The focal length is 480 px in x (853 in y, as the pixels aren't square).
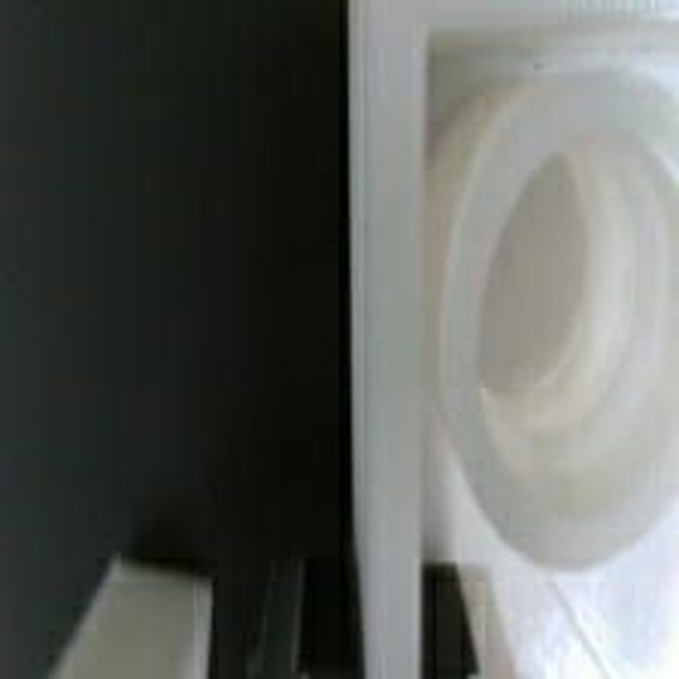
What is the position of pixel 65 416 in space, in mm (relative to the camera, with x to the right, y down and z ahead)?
(-57, 9, 98)

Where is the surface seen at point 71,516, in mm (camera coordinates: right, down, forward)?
(-57, 22, 101)

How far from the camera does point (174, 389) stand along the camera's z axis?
3.84 inches

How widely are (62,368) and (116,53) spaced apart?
0.122 ft

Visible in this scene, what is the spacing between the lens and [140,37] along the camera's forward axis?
89 mm

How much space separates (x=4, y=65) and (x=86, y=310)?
29 mm

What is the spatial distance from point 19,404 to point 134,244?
0.031m

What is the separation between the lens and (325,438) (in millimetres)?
102

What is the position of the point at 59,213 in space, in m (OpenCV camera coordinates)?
(-0.055, -0.013, 0.093)

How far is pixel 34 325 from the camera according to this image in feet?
0.313

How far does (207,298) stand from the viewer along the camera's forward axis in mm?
95

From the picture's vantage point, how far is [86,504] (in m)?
0.101

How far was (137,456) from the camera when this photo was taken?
0.327 feet

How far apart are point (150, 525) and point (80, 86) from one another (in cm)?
5.1

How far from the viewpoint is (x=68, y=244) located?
94mm

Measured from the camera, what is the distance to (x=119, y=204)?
0.093m

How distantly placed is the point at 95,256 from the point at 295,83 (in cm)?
4.4
